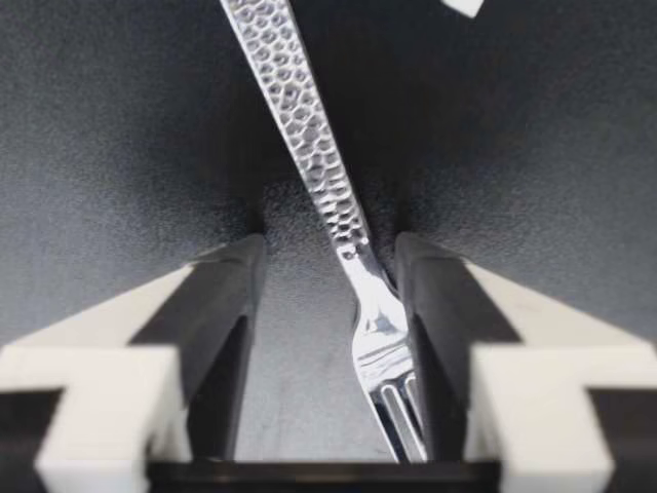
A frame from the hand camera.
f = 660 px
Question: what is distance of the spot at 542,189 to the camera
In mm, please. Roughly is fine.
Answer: Approximately 151 mm

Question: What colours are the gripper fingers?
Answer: Black and white

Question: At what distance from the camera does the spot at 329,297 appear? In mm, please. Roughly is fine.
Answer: Approximately 161 mm

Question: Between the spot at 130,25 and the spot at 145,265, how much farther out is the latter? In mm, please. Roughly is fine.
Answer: Approximately 23 mm

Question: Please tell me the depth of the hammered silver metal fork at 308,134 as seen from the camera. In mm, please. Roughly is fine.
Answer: Approximately 143 mm

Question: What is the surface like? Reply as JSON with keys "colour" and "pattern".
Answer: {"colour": "dark grey", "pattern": "plain"}

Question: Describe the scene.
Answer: A shiny metal fork with a dimpled handle lies diagonally on a dark surface, its tines toward the bottom of the photo. Two blurry black and white gripper fingers reach in from the lower left and right, on either side of it. A small piece of something white shows at the top edge.

